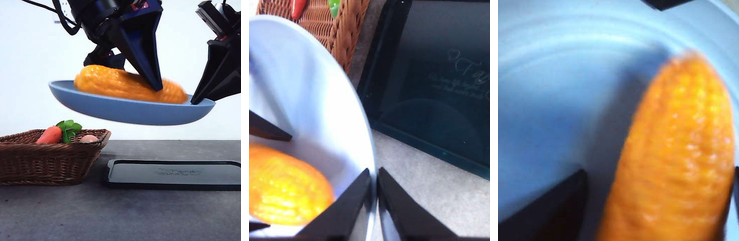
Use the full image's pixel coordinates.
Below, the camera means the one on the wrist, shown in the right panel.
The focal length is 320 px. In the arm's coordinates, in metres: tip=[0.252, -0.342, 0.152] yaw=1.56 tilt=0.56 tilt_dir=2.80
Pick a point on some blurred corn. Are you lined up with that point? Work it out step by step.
Blurred corn: at (673, 164)
Spot straight below the gripper: (663, 177)
Offset right in the image ≈ 0.000 m
Offset up in the image ≈ 0.006 m
Image right, in the arm's axes = (cos(yaw), sin(yaw)) = (cos(1.56), sin(1.56)) = (0.011, 1.000)
Image up, in the arm's axes = (-sin(yaw), cos(yaw)) = (-1.000, 0.011)
Move = offset right · image right + offset up · image up = 0.000 · (0.011, 1.000) + 0.006 · (-1.000, 0.011) = (-0.006, 0.000) m
New position = tip + move = (0.252, -0.342) + (-0.006, 0.000) = (0.246, -0.342) m
Length of the move = √((-0.006)² + 0.000²) = 0.006 m
Lined up (within 0.02 m)? 0.006 < 0.02, so yes
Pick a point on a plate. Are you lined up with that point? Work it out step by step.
Plate: at (516, 72)
Spot straight below the gripper: (663, 177)
Offset right in the image ≈ -0.057 m
Offset up in the image ≈ 0.041 m
Image right, in the arm's axes = (cos(yaw), sin(yaw)) = (cos(1.56), sin(1.56)) = (0.011, 1.000)
Image up, in the arm's axes = (-sin(yaw), cos(yaw)) = (-1.000, 0.011)
Move = offset right · image right + offset up · image up = -0.057 · (0.011, 1.000) + 0.041 · (-1.000, 0.011) = (-0.042, -0.057) m
New position = tip + move = (0.252, -0.342) + (-0.042, -0.057) = (0.210, -0.399) m
Length of the move = √((-0.042)² + (-0.057)²) = 0.071 m
Lined up (within 0.02 m)? 0.071 ≥ 0.02, so no
